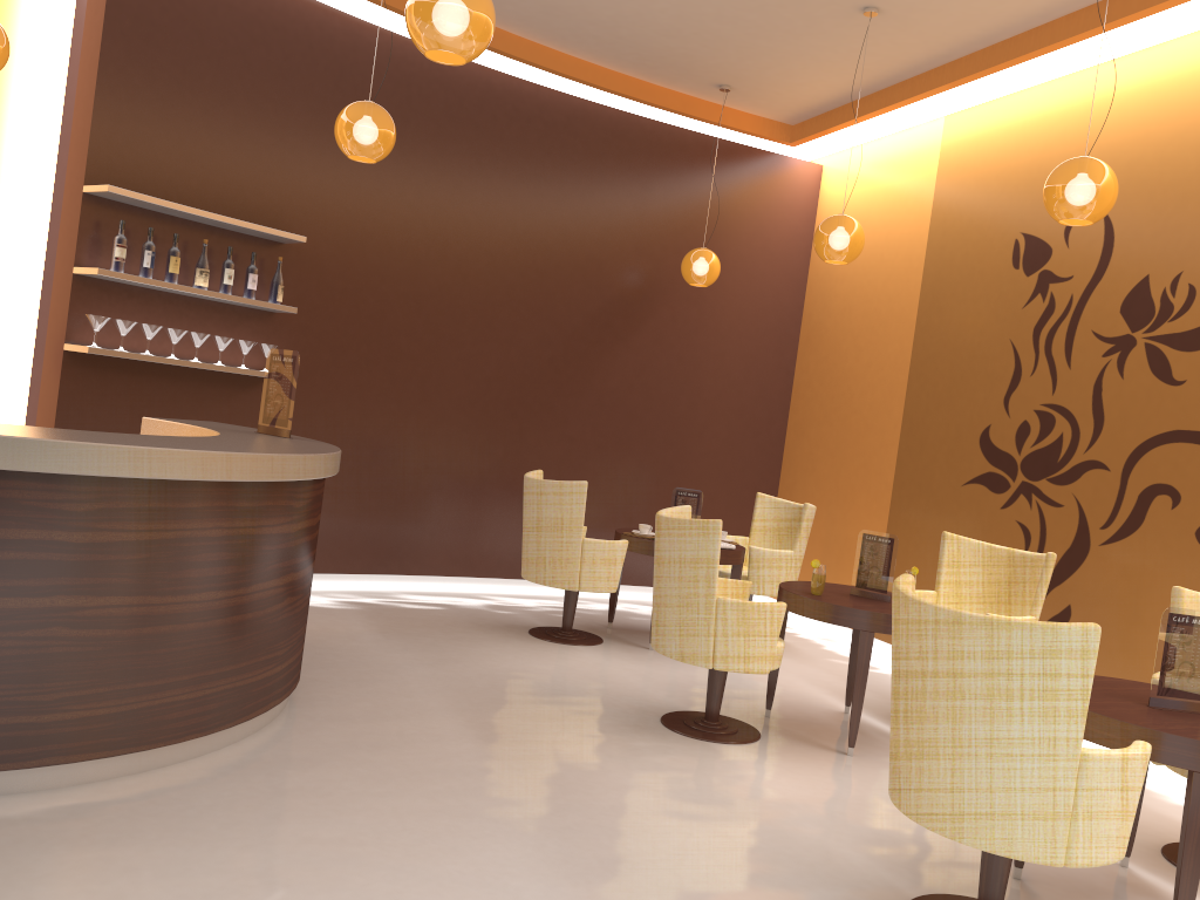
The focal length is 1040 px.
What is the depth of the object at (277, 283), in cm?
651.9
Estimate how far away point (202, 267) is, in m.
6.109
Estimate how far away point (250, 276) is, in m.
6.353
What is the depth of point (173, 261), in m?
5.965
